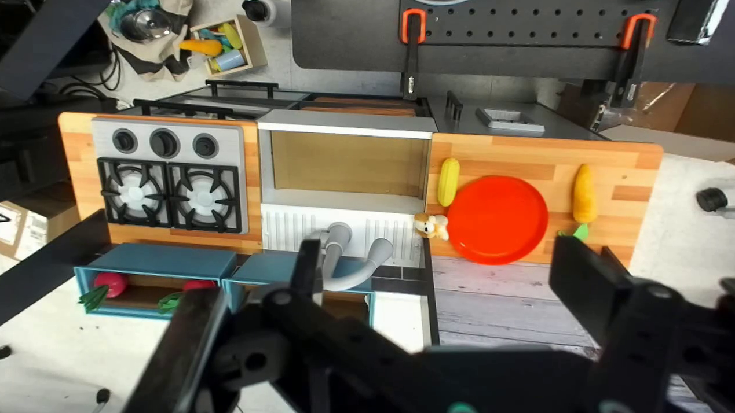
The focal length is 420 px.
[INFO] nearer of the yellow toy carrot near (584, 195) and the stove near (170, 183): The yellow toy carrot.
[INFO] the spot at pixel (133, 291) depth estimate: 88 centimetres.
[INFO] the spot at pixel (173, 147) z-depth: 84 centimetres.
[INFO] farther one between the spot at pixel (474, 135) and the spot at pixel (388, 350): The spot at pixel (474, 135).
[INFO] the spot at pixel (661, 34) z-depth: 66 centimetres.
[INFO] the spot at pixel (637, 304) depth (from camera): 11 centimetres.
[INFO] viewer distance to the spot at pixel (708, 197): 127 centimetres.
